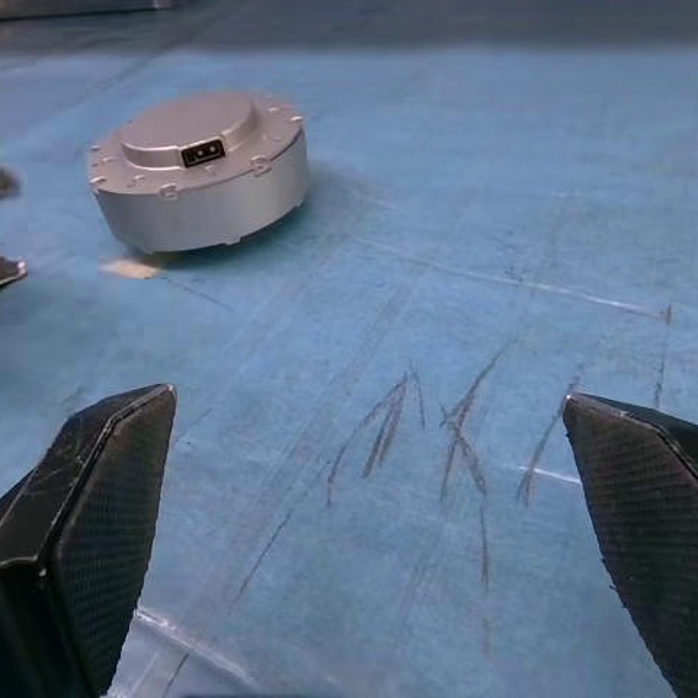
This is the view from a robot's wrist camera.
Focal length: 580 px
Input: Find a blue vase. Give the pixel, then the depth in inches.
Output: not visible
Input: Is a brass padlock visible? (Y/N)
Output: N
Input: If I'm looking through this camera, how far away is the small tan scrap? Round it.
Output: 9 inches
